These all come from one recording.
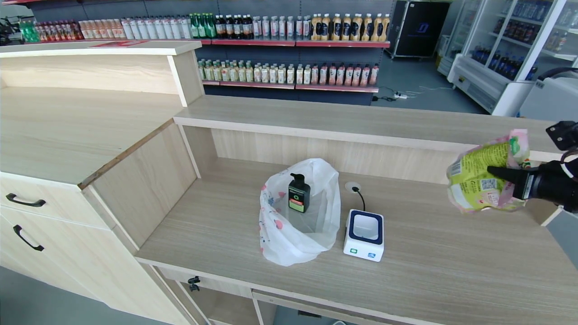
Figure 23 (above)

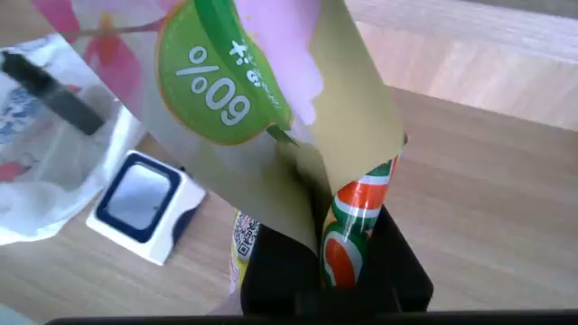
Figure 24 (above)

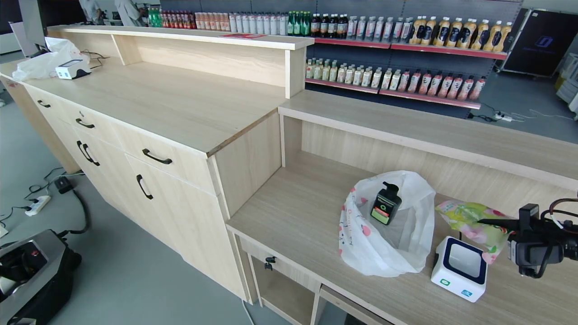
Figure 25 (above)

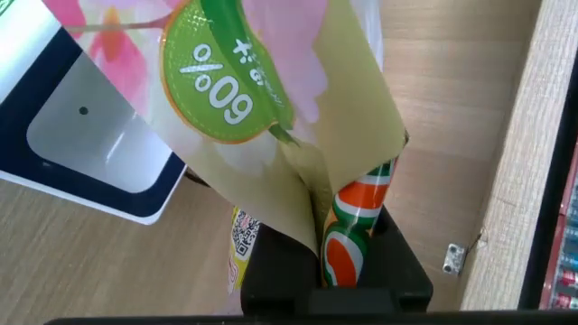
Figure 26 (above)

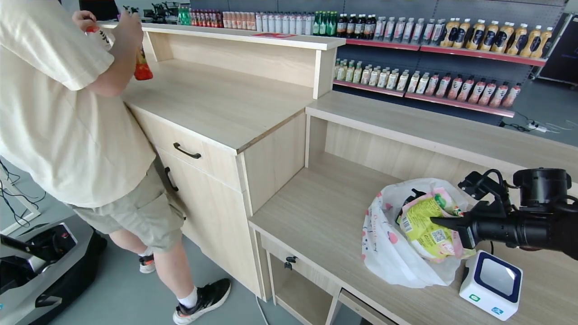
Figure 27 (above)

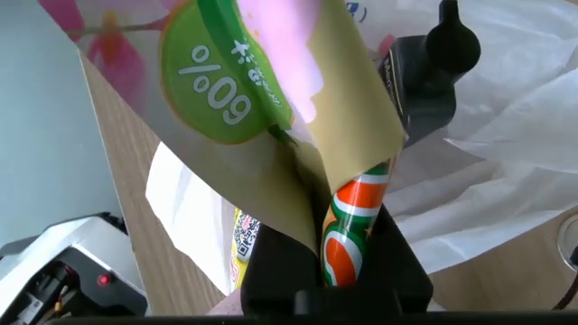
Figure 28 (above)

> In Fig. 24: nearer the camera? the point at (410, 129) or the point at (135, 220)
The point at (135, 220).
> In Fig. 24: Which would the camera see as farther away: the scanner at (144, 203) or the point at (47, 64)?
The point at (47, 64).
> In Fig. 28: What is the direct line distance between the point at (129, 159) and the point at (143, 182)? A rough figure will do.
Around 3 centimeters.
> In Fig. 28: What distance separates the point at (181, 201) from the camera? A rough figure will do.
Around 21 centimeters.
